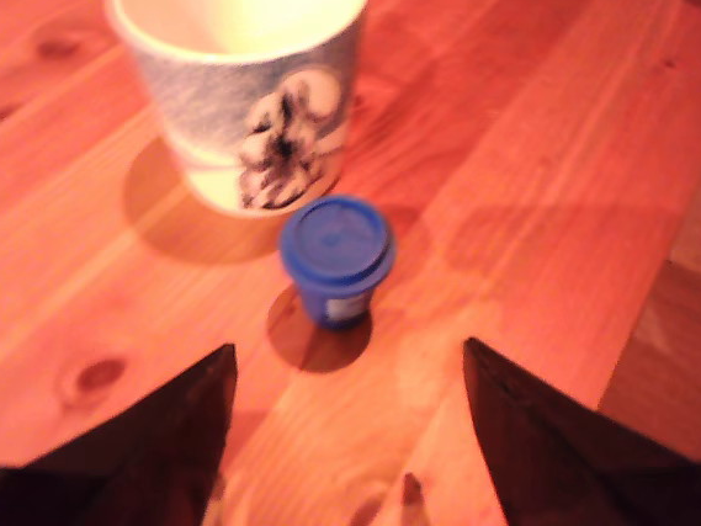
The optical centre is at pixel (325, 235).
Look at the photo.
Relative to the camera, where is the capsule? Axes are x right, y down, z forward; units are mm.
(4, 7, 167)
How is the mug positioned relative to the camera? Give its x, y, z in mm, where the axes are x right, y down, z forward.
(-24, -47, 161)
